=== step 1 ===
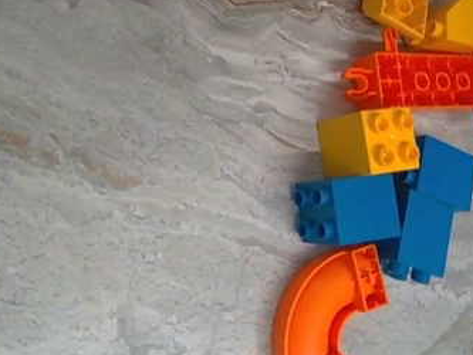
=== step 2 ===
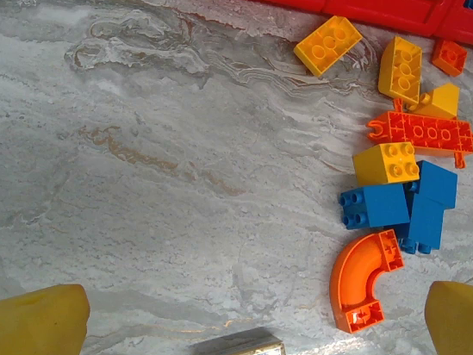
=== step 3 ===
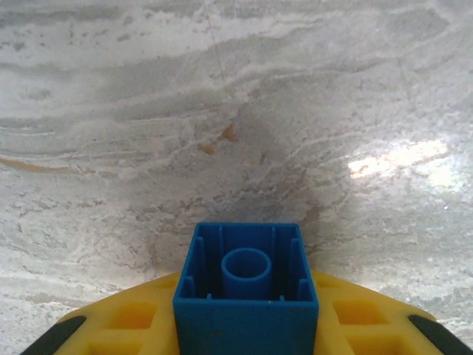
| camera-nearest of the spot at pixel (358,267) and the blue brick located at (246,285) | The blue brick located at (246,285) |
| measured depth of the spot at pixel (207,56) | 0.07m |
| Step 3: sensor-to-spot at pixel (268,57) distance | 0.07m |
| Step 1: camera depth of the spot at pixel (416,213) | 0.30m |
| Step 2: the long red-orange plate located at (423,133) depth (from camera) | 0.30m |
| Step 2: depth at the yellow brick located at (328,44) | 0.29m |
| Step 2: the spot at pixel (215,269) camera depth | 0.24m |
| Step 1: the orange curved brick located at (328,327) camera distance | 0.29m |
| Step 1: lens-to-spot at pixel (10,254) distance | 0.23m |
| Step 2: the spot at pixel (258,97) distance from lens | 0.28m |
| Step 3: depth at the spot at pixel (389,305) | 0.07m |
